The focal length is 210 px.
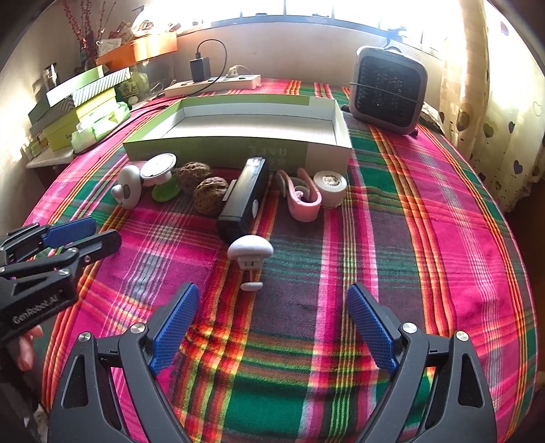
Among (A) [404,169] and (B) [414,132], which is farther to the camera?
(B) [414,132]

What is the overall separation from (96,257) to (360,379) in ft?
0.596

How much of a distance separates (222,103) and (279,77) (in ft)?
1.269

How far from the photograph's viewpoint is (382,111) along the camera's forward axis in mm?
245

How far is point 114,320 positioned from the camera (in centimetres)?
10.1

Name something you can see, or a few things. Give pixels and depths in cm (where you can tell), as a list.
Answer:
- small grey heater (390,90): 21.6 cm
- pink clip (301,196): 15.4 cm
- empty green-sided box (238,150): 17.7 cm
- white mushroom-shaped toy (250,252): 11.1 cm
- curtain (494,102)
- white panda-face toy (127,192): 15.1 cm

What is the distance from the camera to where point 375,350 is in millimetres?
69

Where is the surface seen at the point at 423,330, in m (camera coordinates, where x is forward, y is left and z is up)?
(0.096, -0.097, -0.065)

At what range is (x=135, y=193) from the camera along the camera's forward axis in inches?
6.02

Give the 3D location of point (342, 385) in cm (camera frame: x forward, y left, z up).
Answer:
(8.3, -3.7, -8.2)

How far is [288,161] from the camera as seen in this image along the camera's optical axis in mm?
180

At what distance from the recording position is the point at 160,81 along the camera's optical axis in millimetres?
493

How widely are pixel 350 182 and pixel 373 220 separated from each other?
0.155 feet

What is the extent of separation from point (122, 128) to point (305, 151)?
381mm

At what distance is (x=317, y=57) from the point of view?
17.72 inches

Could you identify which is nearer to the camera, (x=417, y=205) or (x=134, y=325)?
(x=134, y=325)

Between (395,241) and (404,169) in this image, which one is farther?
(404,169)

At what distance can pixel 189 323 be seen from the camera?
0.094 m
